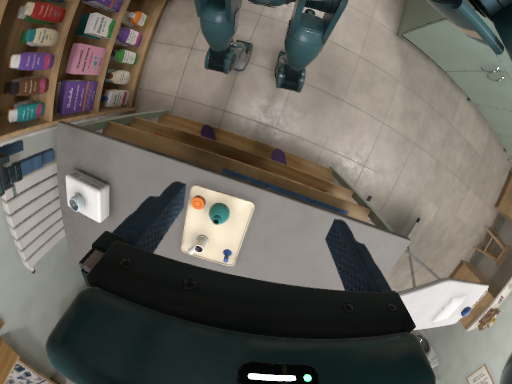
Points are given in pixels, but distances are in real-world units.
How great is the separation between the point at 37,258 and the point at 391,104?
8.081 feet

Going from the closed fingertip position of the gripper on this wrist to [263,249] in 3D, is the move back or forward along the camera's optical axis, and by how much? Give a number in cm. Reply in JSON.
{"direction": "forward", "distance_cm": 41.5}

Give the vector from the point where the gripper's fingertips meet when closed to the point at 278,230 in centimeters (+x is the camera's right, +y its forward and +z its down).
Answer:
(5.5, 38.9, 8.4)

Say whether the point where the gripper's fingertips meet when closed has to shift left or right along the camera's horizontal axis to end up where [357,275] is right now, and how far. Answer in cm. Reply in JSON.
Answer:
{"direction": "right", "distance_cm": 5.3}

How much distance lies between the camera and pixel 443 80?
3.292 ft

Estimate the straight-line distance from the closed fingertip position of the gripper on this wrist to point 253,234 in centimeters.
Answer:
40.8

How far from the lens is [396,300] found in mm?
63

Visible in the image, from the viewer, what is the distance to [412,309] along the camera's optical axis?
0.661 meters

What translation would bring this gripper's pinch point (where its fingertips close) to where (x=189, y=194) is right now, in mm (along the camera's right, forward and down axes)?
(-167, 356, -9)

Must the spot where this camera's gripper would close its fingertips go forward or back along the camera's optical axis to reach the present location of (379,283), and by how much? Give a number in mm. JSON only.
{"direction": "back", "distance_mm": 62}

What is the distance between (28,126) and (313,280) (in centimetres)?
116.0

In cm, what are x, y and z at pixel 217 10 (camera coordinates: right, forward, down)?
(-10.2, 41.0, -48.0)

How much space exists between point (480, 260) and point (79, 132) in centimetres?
401.6

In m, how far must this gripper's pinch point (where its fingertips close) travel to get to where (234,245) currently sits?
0.432

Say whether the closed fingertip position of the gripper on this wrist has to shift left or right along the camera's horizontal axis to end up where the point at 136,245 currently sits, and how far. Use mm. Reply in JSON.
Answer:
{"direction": "left", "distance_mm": 54}

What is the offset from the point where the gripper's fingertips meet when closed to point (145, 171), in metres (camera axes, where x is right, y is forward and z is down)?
(-0.283, 0.335, -0.068)

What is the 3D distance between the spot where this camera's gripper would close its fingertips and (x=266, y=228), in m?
0.396

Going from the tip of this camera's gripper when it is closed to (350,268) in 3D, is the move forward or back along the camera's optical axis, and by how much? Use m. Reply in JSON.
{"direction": "back", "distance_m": 0.041}

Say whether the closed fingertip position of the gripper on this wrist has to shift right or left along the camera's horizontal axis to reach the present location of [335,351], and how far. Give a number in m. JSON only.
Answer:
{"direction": "right", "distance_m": 0.018}

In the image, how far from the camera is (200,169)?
48.2 cm
